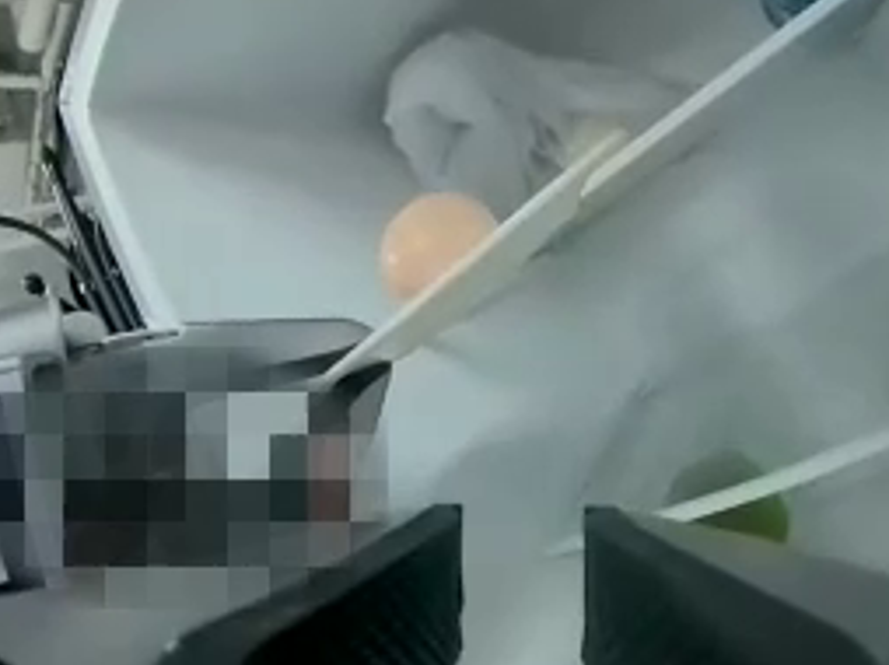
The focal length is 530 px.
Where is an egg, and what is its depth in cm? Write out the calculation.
Pixel: (442, 239)
Endpoints: (382, 286), (471, 197)
Size in pixels = √((471 - 382)² + (286 - 197)²) = 126 px
Real size ≈ 4.7 cm
Distance from the camera = focal length × real size / size in pixels = 530 × 4.7 / 126 = 19.8 cm
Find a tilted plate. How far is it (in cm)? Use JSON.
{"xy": [887, 372], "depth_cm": 45.7}
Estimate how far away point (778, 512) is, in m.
0.430
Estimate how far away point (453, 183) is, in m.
0.447
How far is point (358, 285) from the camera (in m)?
0.381
